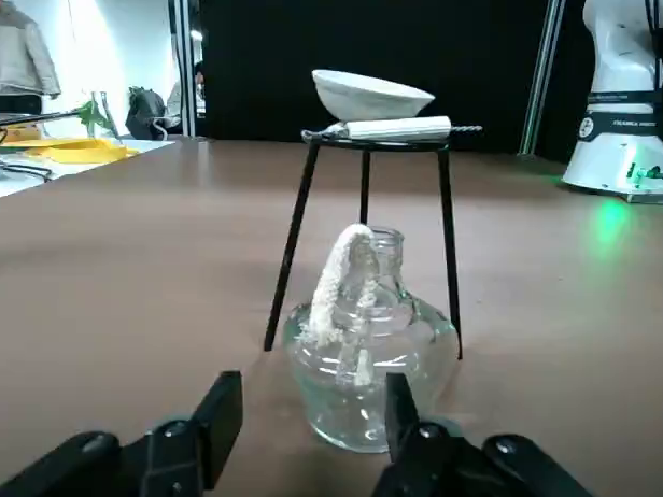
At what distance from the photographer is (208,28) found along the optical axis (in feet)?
4.14

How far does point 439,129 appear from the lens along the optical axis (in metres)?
0.21

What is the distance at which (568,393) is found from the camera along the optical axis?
22.7 centimetres

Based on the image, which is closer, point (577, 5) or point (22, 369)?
point (22, 369)

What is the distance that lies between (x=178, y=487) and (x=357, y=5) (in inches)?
54.96

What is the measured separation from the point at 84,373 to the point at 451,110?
4.400 ft

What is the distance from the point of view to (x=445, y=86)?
1323 mm

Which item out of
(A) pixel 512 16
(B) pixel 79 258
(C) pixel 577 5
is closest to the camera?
(B) pixel 79 258

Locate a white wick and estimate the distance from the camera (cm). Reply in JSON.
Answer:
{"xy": [333, 281], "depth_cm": 17.7}

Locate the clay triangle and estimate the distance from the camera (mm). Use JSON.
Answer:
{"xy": [399, 128], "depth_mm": 207}

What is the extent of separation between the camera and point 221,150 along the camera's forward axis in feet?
3.93

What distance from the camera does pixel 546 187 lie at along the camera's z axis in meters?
0.85

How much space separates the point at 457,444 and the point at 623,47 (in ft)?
2.92

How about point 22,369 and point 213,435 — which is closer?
point 213,435

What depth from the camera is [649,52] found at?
71.0 centimetres

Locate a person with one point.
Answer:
[22,54]

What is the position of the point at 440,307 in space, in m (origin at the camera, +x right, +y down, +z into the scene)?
(0.084, 0.045, 0.320)

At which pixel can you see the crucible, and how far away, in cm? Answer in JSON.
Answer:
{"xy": [372, 95], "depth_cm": 20.9}

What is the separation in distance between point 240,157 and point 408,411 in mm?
1023

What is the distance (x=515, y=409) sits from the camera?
0.697 ft

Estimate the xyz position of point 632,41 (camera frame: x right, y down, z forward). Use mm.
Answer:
(525, -362, 721)
